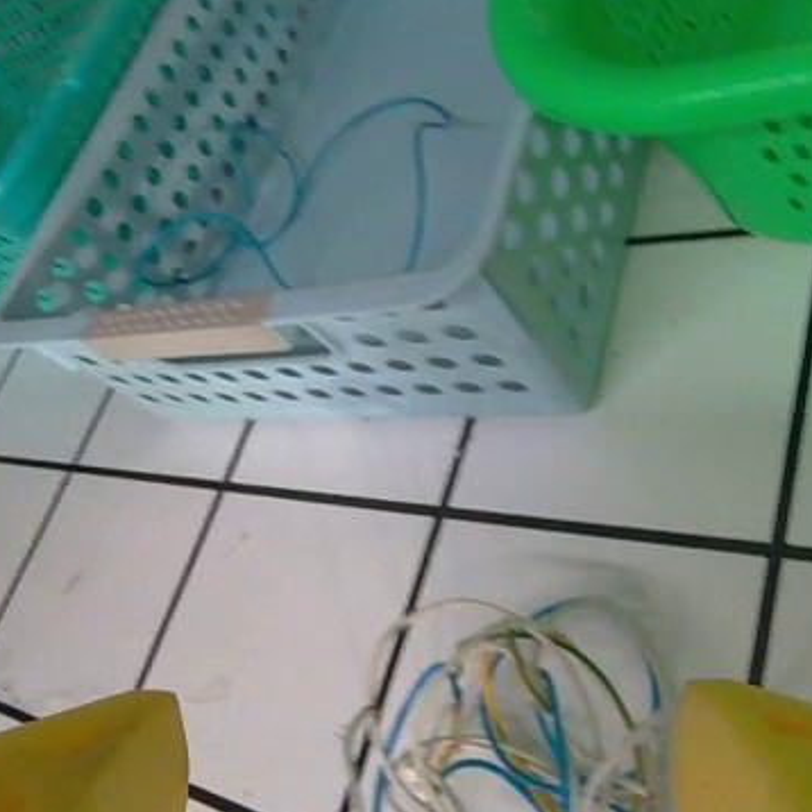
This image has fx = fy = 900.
To reach the blue basket at (565, 259), which way would the tan label at (207, 334) need to slide across the image, right or left?
right
After the gripper moves 9 cm in its pointing direction, are the fingertips short of the point level with the blue basket at (565, 259)?
yes
